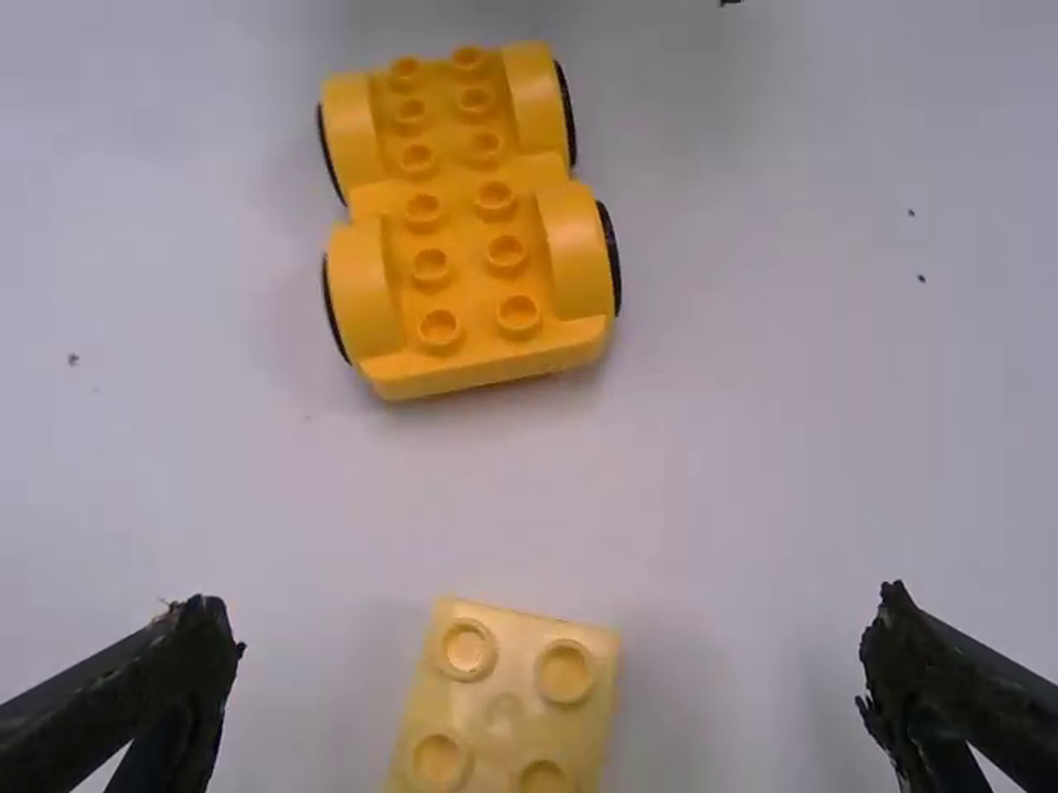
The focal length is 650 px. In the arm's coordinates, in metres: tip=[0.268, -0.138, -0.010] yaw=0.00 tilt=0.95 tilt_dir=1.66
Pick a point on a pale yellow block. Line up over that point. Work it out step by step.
Pale yellow block: pixel (505, 709)
Where the gripper would land: (555, 646)
Offset right in the picture ≈ -0.009 m
Offset up in the picture ≈ -0.009 m
Picture right, in the arm's axes = (cos(yaw), sin(yaw)) = (cos(0.00), sin(0.00)) = (1.000, 0.000)
Picture up, in the arm's axes = (-sin(yaw), cos(yaw)) = (0.000, 1.000)
Move = offset right * picture right + offset up * picture up = -0.009 * (1.000, 0.000) + (-0.009) * (0.000, 1.000) = (-0.009, -0.009) m
Target = tip + move = (0.268, -0.138) + (-0.009, -0.009) = (0.259, -0.147) m
Distance to move = sqrt((-0.009)^2 + (-0.009)^2) = 0.013 m
Lined up to begin with (within 0.02 m)? 0.013 < 0.02, so yes
